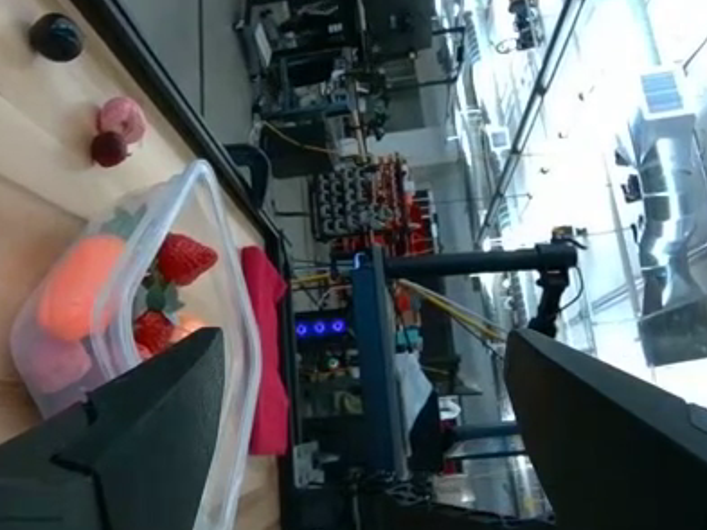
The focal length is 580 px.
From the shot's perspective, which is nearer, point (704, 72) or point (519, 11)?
point (704, 72)

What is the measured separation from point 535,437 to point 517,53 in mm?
4867

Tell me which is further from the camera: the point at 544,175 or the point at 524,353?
the point at 544,175

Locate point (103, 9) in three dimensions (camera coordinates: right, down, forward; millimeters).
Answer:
(-162, -165, 360)

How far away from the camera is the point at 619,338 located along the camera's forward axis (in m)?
4.121

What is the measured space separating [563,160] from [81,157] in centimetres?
456.5

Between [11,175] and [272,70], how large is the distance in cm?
443.7

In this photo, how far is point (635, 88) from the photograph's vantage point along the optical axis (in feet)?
12.757

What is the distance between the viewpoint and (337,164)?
475.5 centimetres

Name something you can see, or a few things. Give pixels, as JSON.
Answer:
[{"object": "tupperware", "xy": [148, 336]}]

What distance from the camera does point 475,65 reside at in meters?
4.644

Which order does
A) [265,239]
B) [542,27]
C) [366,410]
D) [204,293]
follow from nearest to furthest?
[204,293] < [265,239] < [366,410] < [542,27]

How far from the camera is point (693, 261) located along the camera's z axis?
3.657 m

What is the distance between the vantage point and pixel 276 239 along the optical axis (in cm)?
79.8

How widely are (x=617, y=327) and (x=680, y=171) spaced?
1120mm

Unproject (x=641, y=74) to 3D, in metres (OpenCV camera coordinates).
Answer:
(1.848, -1.232, 3.837)

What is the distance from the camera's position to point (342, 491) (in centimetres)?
74.9

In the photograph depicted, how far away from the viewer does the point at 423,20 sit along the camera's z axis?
4.066 m
